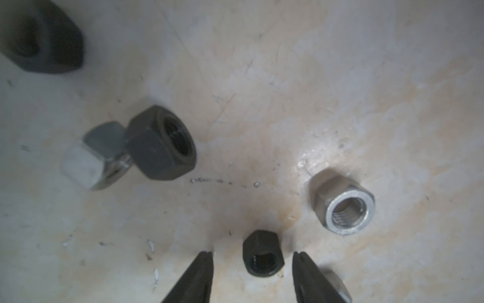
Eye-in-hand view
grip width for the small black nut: 20 mm.
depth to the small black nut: 92 mm.
